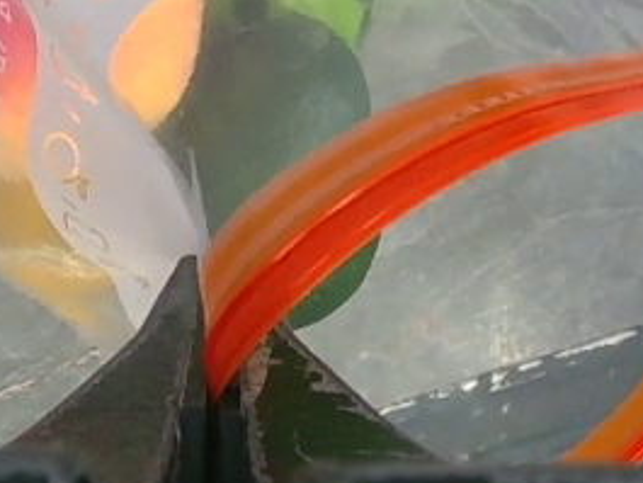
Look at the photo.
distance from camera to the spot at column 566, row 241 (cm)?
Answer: 45.8 cm
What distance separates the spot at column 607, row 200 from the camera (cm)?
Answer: 45.8 cm
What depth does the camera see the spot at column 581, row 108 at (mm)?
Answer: 124 mm
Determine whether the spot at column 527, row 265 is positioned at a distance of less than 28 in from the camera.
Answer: yes
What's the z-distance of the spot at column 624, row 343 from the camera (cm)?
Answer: 50.2 cm
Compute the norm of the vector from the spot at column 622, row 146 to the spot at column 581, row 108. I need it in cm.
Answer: 34.2 cm
